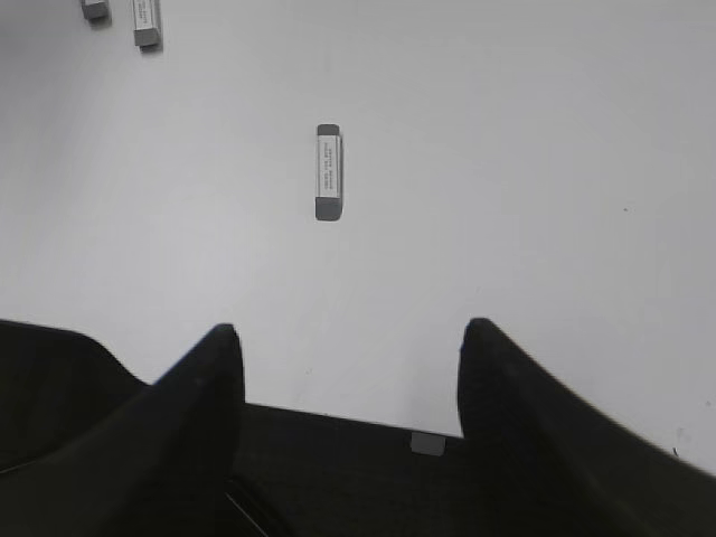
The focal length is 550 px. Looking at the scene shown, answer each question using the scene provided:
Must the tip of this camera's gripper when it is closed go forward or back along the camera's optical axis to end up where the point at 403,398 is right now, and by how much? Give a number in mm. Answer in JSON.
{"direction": "forward", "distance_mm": 191}

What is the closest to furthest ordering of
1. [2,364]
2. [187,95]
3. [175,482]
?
[175,482] < [2,364] < [187,95]

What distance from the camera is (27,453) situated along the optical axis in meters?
0.292

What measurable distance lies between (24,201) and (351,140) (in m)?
0.209

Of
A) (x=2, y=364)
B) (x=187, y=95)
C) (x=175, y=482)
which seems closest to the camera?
(x=175, y=482)

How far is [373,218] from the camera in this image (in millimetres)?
350

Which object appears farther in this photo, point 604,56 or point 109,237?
point 604,56

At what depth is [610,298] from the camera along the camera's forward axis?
0.339 m

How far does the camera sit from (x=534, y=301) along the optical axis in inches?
13.22

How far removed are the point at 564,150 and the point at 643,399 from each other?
0.542 ft

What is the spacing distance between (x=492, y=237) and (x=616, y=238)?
8.0 centimetres

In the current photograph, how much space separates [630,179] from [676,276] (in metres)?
0.070

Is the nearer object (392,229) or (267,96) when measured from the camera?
(392,229)

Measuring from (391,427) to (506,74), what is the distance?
0.256 metres

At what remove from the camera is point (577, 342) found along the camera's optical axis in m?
0.328

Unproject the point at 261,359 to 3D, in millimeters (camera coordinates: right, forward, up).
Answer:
(-57, 316, -64)

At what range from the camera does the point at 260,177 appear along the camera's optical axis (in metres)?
0.357

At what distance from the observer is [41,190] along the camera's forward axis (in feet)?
1.139

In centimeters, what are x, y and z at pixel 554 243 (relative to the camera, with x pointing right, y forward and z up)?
(12.3, 35.0, 0.3)

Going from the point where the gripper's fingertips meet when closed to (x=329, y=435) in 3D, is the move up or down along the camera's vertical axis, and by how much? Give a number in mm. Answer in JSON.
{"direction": "down", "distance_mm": 79}

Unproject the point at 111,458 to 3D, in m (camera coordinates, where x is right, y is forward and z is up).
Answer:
(-0.032, 0.071, -0.027)

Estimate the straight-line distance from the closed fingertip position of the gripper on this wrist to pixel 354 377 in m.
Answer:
0.200

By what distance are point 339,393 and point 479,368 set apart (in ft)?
0.713

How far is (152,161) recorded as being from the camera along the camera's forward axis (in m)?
0.357

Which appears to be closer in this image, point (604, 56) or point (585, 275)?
point (585, 275)

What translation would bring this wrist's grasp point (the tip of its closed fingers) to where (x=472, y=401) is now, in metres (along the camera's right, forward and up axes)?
(0.024, -0.010, -0.005)

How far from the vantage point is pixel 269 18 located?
402 mm
